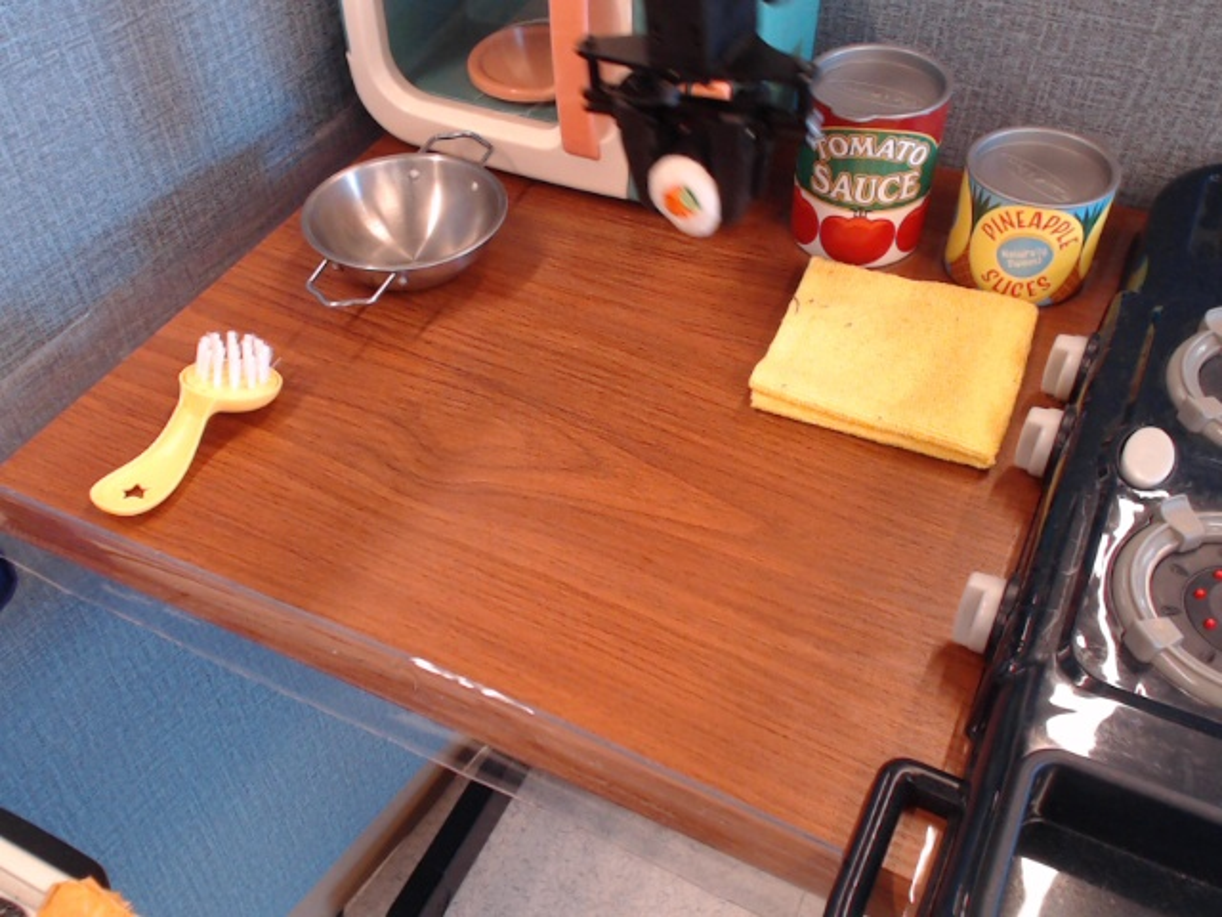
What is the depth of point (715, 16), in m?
0.43
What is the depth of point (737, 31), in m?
0.45
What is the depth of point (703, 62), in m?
0.44
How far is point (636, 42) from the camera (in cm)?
46.4
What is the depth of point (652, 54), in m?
0.45
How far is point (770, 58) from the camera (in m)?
0.44
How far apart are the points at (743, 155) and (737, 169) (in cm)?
0.7
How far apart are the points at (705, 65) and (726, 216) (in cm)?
6.5
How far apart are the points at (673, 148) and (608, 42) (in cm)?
5.2
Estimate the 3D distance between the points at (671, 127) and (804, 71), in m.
0.07
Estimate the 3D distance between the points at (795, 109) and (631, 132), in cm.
6.9
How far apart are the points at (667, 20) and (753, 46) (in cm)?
3.9
